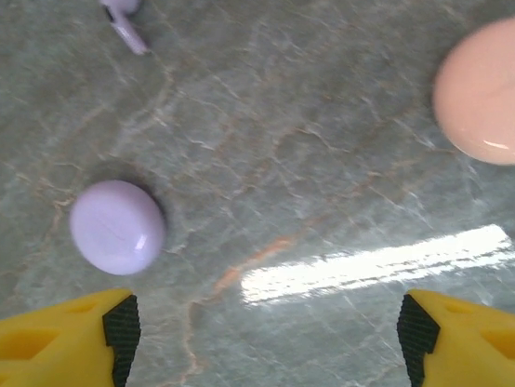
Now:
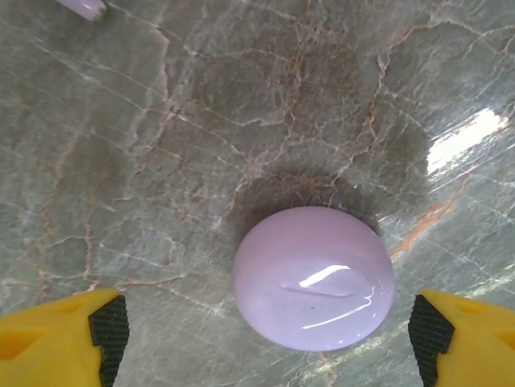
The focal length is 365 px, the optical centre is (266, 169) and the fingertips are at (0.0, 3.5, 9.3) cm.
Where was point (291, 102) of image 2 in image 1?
[222, 141]
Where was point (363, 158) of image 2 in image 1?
[252, 190]
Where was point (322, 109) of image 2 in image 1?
[237, 151]
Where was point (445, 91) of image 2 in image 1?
[306, 171]
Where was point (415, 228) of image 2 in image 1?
[267, 247]
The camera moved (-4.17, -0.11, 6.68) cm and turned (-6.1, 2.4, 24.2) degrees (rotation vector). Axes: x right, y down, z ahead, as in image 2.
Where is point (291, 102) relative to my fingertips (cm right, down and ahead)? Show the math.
Same point in image 1: (222, 141)
Lens distortion: small
Corrected for the turn = (222, 141) rotated by (6.1, -2.4, -24.2) degrees = (190, 127)
Disparity in x = 190 − 291 = -101 px
Pixels from centre = 190 − 266 = -76 px
Depth = (focal length × move right − pixels from centre × move ahead) ÷ disparity = (365 × (-4.17) − (-76) × 6.68) ÷ (-101) = (-1522.05 − (-507.68)) ÷ (-101) = -1014.37 ÷ (-101) = 10.0 cm
Right of the camera = (x − centre x) × depth ÷ focal length = (291 − 266) × 10.0 ÷ 365 = 0.7 cm
Down from the camera = (y − centre y) × depth ÷ focal length = (102 − 169) × 10.0 ÷ 365 = -1.8 cm
Offset = (right, down, depth) − fingertips = (0.7, -1.8, 10.0) − (0.0, 3.5, 9.3) = (0.7, -5.3, 0.7) cm
Between the fingers? no
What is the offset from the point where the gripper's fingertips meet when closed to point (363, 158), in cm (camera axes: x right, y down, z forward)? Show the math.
Same point in image 1: (252, 190)
Lens distortion: small
Corrected for the turn = (252, 190) rotated by (6.1, -2.4, -24.2) degrees = (239, 159)
Disparity in x = 239 − 363 = -124 px
Pixels from centre = 239 − 266 = -27 px
Depth = (focal length × move right − pixels from centre × move ahead) ÷ disparity = (365 × (-4.17) − (-27) × 6.68) ÷ (-124) = (-1522.05 − (-180.36)) ÷ (-124) = -1341.69 ÷ (-124) = 10.8 cm
Right of the camera = (x − centre x) × depth ÷ focal length = (363 − 266) × 10.8 ÷ 365 = 2.9 cm
Down from the camera = (y − centre y) × depth ÷ focal length = (158 − 169) × 10.8 ÷ 365 = -0.3 cm
Offset = (right, down, depth) − fingertips = (2.9, -0.3, 10.8) − (0.0, 3.5, 9.3) = (2.9, -3.8, 1.5) cm
Between the fingers? no
